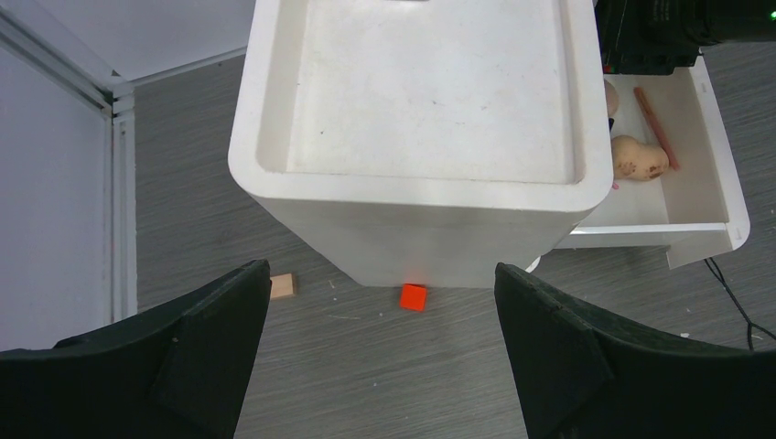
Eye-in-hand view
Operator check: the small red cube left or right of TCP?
Right
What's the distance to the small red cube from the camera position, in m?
0.416 m
